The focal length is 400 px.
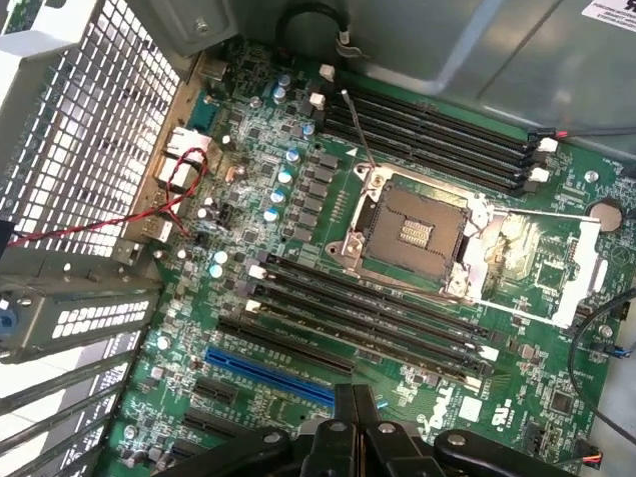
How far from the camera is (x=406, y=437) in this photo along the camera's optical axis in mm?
100

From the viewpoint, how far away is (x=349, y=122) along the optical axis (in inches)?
10.30

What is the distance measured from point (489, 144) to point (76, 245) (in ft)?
0.823

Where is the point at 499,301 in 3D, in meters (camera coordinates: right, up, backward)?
(0.117, -0.041, -0.254)

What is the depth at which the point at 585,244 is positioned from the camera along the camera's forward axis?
0.208 m

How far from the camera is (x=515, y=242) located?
0.257m

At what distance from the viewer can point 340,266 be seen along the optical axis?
0.256m

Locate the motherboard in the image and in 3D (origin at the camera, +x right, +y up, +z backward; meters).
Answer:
(559, 269), at (0.157, -0.020, -0.254)

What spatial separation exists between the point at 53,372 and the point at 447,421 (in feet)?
0.717

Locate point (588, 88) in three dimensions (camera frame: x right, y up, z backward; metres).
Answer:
(0.144, 0.080, -0.209)

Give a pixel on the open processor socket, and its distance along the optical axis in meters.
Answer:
[414, 229], 0.257 meters

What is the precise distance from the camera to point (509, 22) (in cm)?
18.4

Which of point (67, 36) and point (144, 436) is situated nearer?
point (67, 36)

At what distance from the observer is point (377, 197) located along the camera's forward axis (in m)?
0.260

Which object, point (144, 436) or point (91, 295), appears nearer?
point (91, 295)

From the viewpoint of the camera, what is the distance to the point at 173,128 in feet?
0.786

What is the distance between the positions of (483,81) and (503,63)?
2.1cm

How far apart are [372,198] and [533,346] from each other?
5.52 inches

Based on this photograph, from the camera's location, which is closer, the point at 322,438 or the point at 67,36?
the point at 322,438
